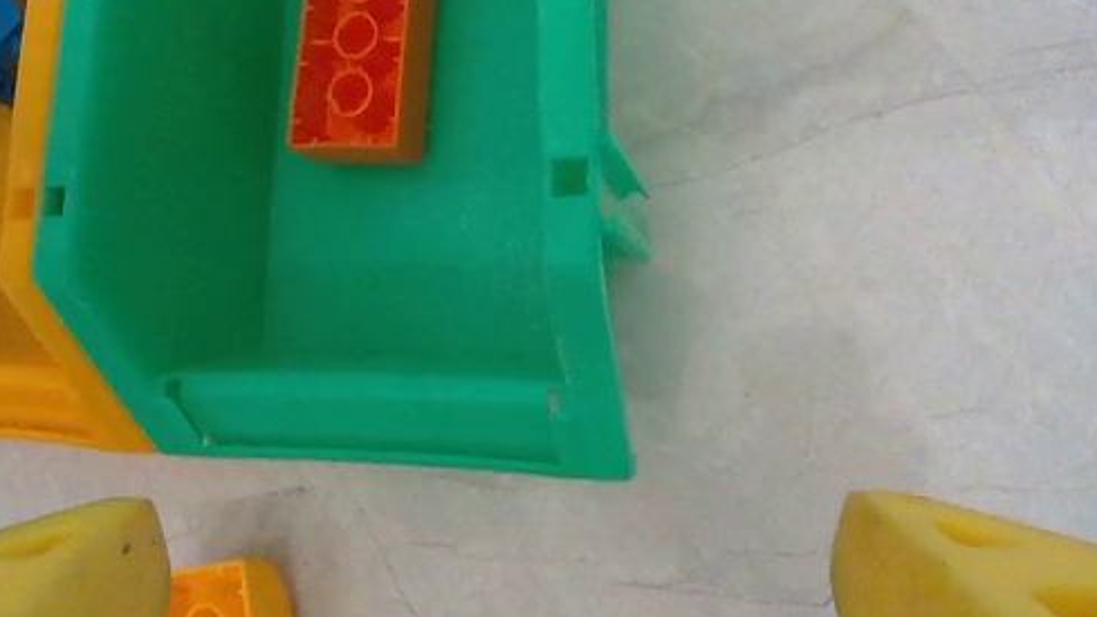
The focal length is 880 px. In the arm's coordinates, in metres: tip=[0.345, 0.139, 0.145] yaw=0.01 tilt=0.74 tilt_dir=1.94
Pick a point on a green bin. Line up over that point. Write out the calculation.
Green bin: pixel (382, 420)
Spot straight below the gripper: (662, 469)
Offset right in the picture ≈ -0.056 m
Offset up in the picture ≈ 0.013 m
Picture right, in the arm's axes = (cos(yaw), sin(yaw)) = (cos(0.01), sin(0.01)) = (1.000, 0.010)
Picture up, in the arm's axes = (-sin(yaw), cos(yaw)) = (-0.010, 1.000)
Move = offset right × picture right + offset up × picture up = -0.056 × (1.000, 0.010) + 0.013 × (-0.010, 1.000) = (-0.056, 0.012) m
Target = tip + move = (0.345, 0.139) + (-0.056, 0.012) = (0.289, 0.151) m
Distance to move = √((-0.056)² + 0.012²) = 0.057 m
Lined up before moving (within 0.02 m)? 0.057 ≥ 0.02, so no
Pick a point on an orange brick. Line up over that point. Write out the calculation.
Orange brick: pixel (364, 39)
Spot straight below the gripper: (662, 469)
Offset right in the picture ≈ -0.071 m
Offset up in the picture ≈ 0.113 m
Picture right, in the arm's axes = (cos(yaw), sin(yaw)) = (cos(0.01), sin(0.01)) = (1.000, 0.010)
Picture up, in the arm's axes = (-sin(yaw), cos(yaw)) = (-0.010, 1.000)
Move = offset right × picture right + offset up × picture up = -0.071 × (1.000, 0.010) + 0.113 × (-0.010, 1.000) = (-0.072, 0.112) m
Target = tip + move = (0.345, 0.139) + (-0.072, 0.112) = (0.273, 0.251) m
Distance to move = √((-0.072)² + 0.112²) = 0.133 m
Lined up before moving (within 0.02 m)? 0.133 ≥ 0.02, so no
